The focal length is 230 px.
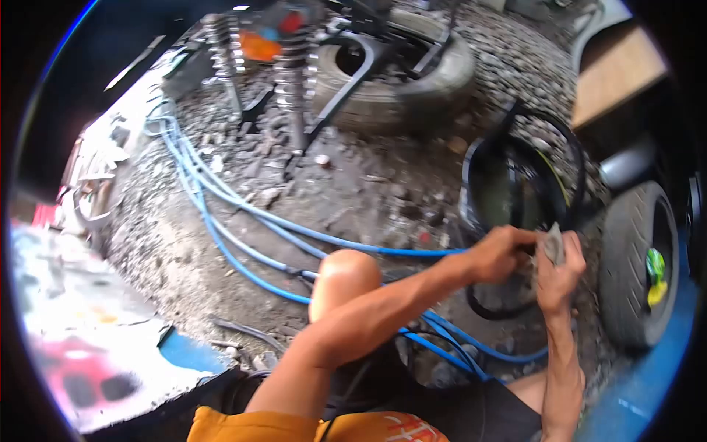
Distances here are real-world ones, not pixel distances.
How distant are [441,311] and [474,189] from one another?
1.115ft

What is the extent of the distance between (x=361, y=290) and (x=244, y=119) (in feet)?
1.596

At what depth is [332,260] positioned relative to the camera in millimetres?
335

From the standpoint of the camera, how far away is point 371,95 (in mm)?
488

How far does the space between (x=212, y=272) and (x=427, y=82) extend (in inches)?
34.75

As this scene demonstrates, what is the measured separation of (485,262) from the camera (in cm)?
25.6

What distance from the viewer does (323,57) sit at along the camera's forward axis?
1.933ft

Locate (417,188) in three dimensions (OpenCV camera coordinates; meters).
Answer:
(0.165, -0.116, 0.620)

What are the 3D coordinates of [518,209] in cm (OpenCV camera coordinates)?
(31.9, -4.1, 37.0)

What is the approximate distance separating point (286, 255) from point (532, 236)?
578 millimetres

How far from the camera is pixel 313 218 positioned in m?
0.632

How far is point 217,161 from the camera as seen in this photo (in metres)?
0.748

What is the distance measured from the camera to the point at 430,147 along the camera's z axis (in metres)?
0.638

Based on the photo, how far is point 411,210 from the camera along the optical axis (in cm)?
61.6

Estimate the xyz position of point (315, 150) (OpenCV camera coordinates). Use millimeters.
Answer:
(-142, -255, 692)

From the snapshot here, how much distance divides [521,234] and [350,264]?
25.3 centimetres

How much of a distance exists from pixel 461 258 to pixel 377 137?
493mm

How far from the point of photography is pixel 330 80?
0.532m
